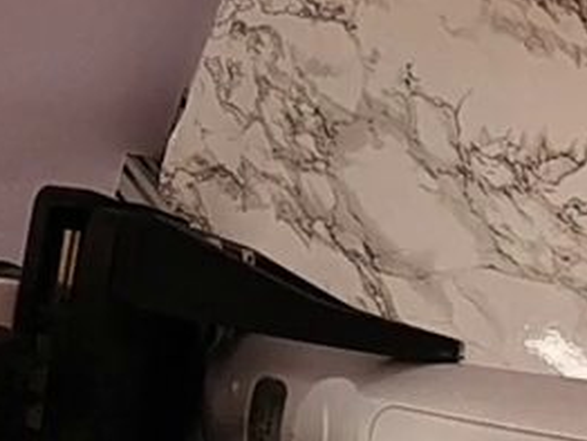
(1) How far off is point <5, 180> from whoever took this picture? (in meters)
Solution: 0.739 m.
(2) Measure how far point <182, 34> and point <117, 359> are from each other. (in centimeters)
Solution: 60.8 cm.
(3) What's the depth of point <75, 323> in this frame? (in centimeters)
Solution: 17.0 cm.
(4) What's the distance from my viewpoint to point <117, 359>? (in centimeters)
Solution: 17.4 cm.
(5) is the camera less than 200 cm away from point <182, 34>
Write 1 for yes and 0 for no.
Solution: 1
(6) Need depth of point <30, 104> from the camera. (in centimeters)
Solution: 70.5 cm.
